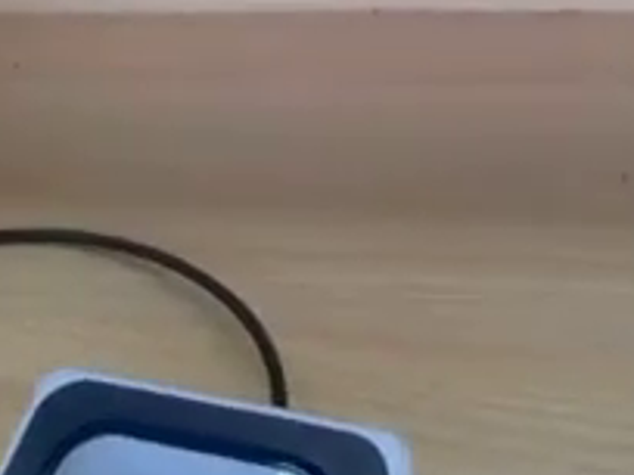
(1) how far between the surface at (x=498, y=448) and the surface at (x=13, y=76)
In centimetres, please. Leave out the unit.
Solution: 29.2
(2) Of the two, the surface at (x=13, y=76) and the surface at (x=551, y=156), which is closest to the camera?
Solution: surface at (x=551, y=156)
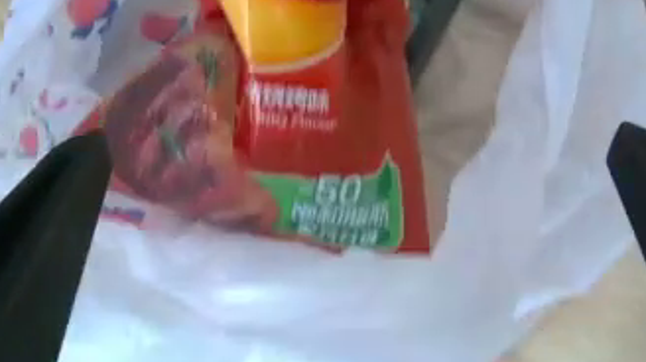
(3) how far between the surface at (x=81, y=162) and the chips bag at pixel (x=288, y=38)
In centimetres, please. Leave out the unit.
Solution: 7.6
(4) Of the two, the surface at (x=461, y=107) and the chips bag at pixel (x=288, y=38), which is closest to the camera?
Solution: chips bag at pixel (x=288, y=38)
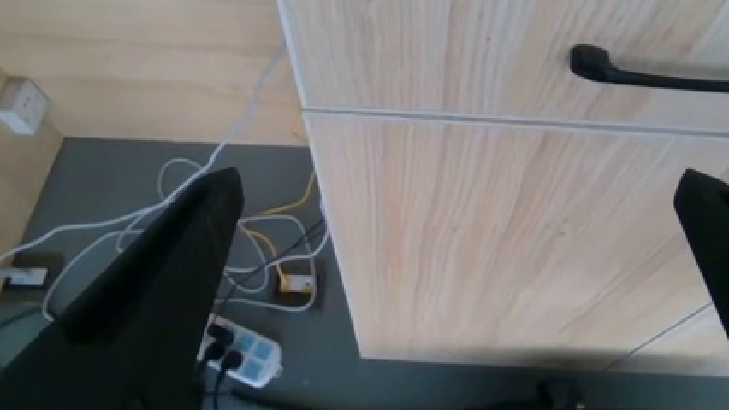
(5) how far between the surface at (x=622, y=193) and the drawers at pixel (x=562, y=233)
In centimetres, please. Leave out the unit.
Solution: 8.3
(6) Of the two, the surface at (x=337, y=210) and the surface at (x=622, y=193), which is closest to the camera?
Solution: surface at (x=622, y=193)
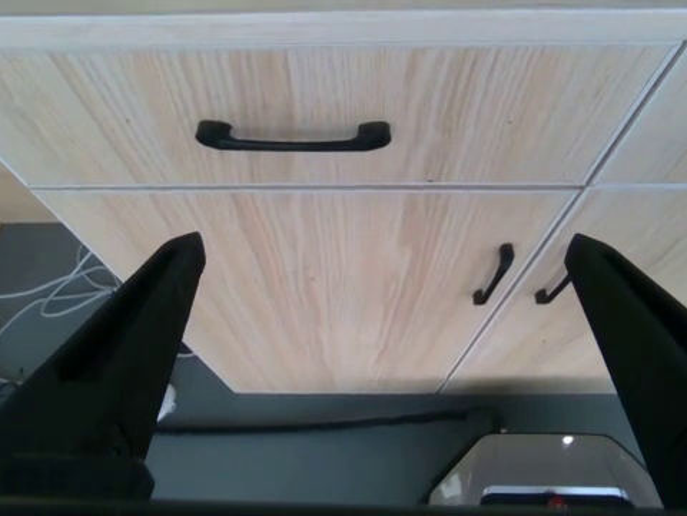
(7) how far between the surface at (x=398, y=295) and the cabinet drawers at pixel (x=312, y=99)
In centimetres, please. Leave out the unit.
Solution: 30.9
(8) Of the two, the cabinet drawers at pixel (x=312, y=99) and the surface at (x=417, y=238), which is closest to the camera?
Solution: cabinet drawers at pixel (x=312, y=99)
